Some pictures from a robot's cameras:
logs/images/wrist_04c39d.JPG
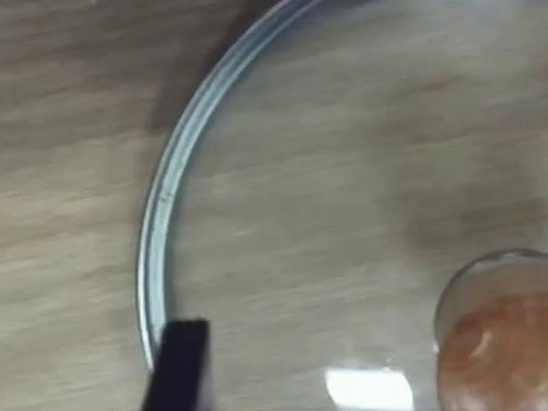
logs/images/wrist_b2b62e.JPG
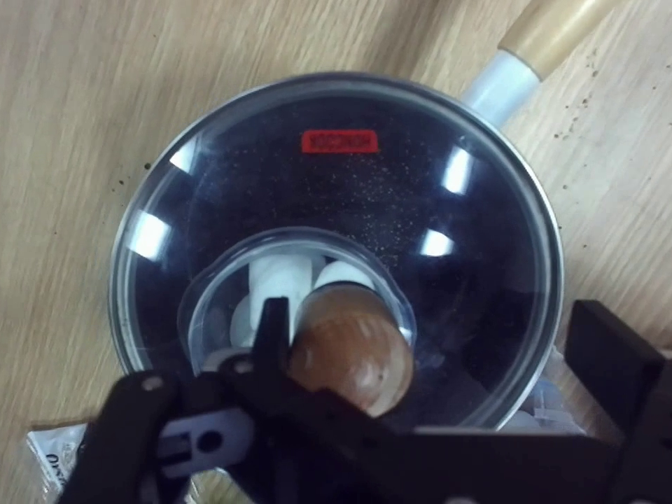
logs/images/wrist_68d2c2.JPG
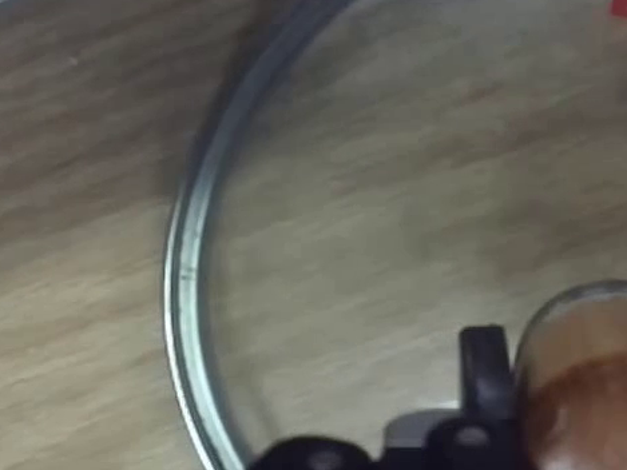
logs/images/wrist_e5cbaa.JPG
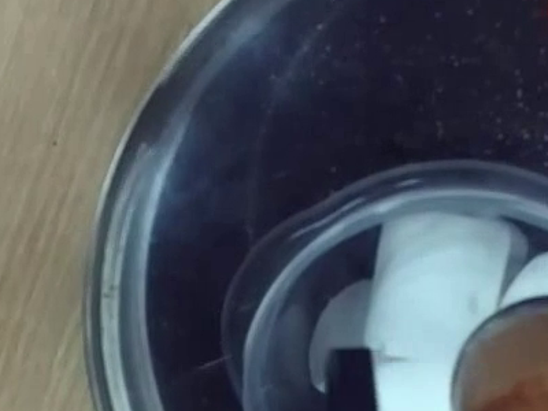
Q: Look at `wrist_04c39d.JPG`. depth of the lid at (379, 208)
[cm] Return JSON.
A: {"value_cm": 23.0}
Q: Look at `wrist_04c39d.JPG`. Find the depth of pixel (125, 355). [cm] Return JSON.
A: {"value_cm": 24.6}
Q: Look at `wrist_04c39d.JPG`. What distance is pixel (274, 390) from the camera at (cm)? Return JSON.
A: {"value_cm": 24.2}
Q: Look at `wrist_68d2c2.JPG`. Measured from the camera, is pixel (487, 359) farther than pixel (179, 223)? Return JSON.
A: {"value": false}
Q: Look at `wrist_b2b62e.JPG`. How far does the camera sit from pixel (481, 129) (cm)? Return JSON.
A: {"value_cm": 16.8}
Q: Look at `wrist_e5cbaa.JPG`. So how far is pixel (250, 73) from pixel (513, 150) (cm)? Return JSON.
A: {"value_cm": 5.1}
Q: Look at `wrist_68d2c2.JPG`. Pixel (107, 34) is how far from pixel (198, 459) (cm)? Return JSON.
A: {"value_cm": 9.5}
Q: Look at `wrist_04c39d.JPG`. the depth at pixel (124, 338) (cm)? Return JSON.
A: {"value_cm": 24.5}
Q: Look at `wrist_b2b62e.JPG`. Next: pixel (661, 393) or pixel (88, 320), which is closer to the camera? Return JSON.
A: {"value": "pixel (661, 393)"}
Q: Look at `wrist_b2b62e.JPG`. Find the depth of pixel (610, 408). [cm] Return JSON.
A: {"value_cm": 13.5}
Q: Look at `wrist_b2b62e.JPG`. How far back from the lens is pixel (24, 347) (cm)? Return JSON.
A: {"value_cm": 28.1}
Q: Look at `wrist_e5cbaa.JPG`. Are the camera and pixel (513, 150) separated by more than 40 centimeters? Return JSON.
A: {"value": false}
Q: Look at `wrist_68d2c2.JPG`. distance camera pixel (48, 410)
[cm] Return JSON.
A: {"value_cm": 23.1}
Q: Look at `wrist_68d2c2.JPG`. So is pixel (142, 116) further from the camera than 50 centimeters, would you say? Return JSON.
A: {"value": false}
